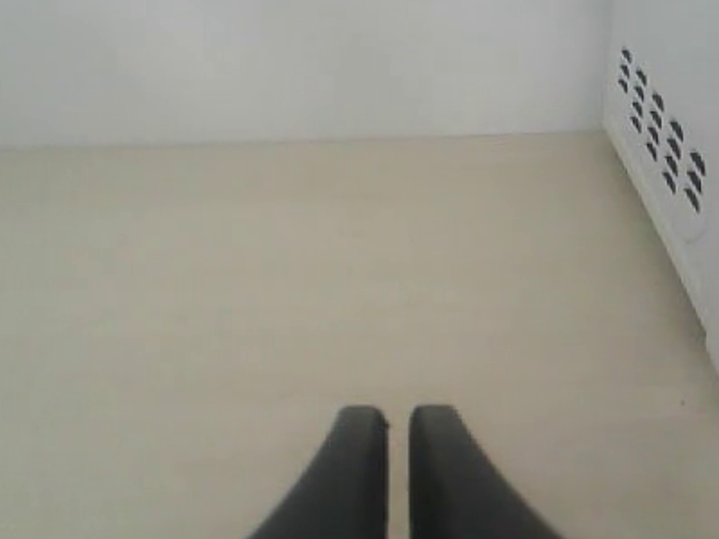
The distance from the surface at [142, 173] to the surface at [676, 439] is 16.1 in.
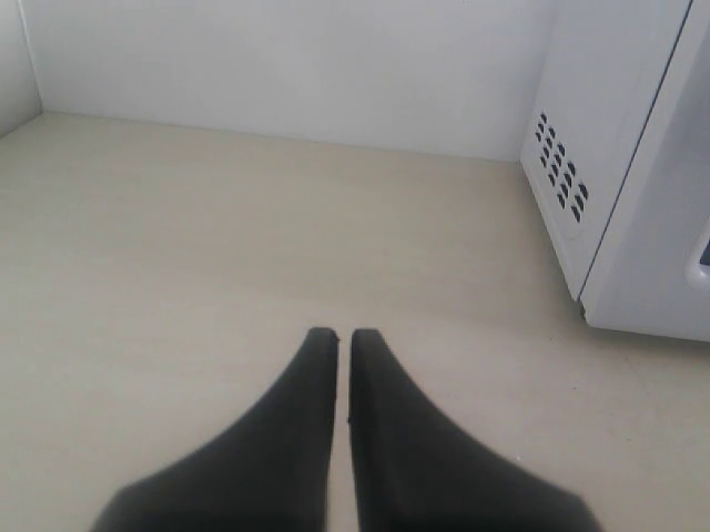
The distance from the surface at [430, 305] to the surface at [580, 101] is 8.3 in.
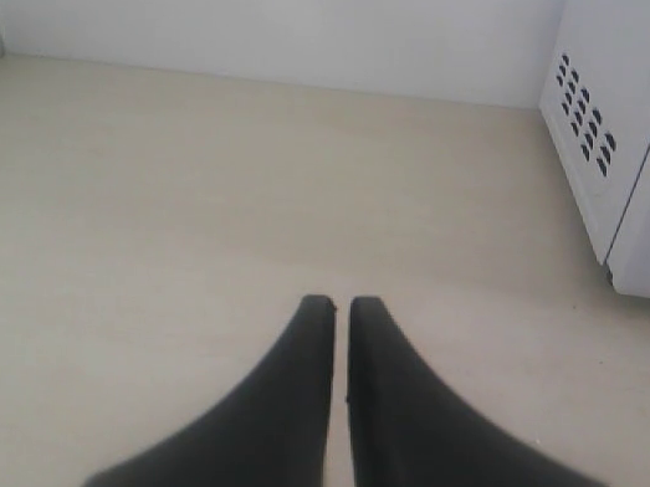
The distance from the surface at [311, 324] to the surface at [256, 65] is 23.3 in.
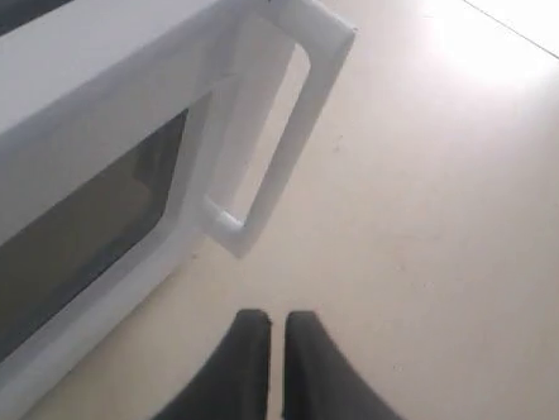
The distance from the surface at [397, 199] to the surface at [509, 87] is 9.0 in.
